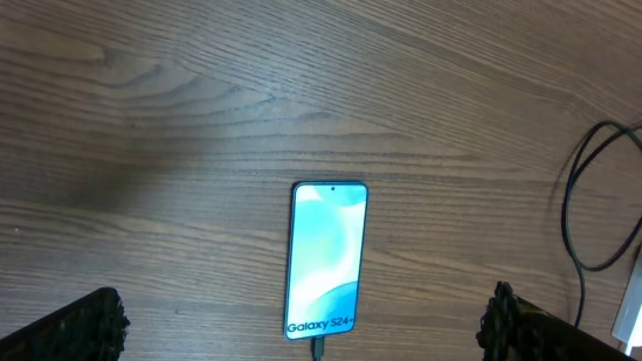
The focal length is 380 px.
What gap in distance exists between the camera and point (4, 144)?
26.2cm

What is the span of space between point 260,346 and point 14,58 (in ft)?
1.03

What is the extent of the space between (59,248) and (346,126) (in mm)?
260

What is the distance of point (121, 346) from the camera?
3.76 inches

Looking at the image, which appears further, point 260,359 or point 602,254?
point 602,254

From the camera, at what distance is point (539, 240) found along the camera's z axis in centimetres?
49.1

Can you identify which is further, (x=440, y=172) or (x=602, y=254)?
(x=602, y=254)

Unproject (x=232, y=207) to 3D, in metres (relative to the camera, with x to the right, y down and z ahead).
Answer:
(-0.078, 0.024, 0.333)

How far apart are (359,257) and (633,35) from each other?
1.470ft

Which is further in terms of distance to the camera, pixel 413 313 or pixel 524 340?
pixel 413 313

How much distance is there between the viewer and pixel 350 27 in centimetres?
34.0

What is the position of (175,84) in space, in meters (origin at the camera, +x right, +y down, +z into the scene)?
(-0.115, -0.076, 0.296)

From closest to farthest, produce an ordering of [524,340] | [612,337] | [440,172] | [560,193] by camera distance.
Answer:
1. [524,340]
2. [440,172]
3. [560,193]
4. [612,337]

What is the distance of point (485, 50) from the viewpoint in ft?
1.31

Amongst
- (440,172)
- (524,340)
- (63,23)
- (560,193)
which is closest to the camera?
(524,340)

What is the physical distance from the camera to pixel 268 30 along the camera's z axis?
1.030 ft

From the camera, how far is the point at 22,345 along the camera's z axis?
0.209ft

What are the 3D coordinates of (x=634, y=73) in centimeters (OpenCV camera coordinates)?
(40.3, -13.9, 49.4)

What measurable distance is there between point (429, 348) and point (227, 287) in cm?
26.4

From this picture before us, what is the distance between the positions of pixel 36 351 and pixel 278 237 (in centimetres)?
29.0

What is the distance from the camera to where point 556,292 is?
0.52 meters

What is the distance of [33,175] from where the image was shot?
0.27 m

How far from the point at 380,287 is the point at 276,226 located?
141 millimetres
